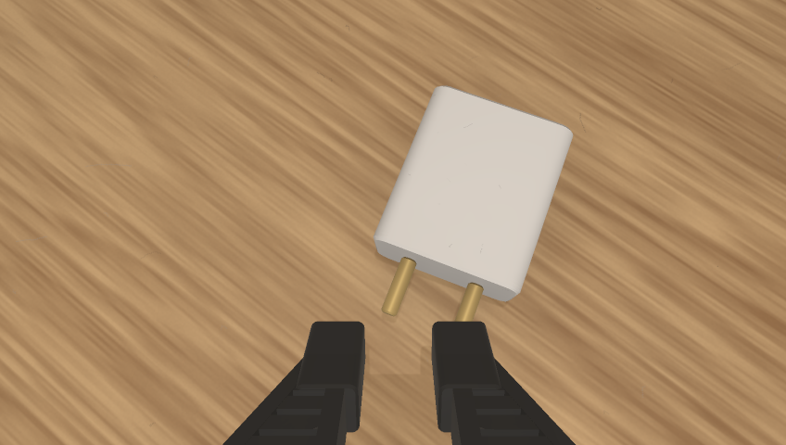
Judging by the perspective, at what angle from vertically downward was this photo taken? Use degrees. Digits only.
15
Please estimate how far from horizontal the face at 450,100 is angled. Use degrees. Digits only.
0
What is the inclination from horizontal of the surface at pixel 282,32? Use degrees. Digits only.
0
